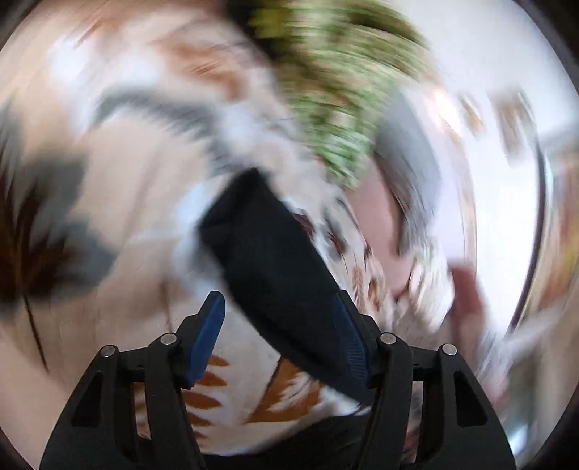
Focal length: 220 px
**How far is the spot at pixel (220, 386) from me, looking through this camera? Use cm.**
13.8 cm

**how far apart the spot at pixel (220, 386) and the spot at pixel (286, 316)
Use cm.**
8.7 cm

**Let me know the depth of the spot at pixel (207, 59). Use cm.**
20.5 cm

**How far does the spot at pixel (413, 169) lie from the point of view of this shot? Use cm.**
58.8 cm

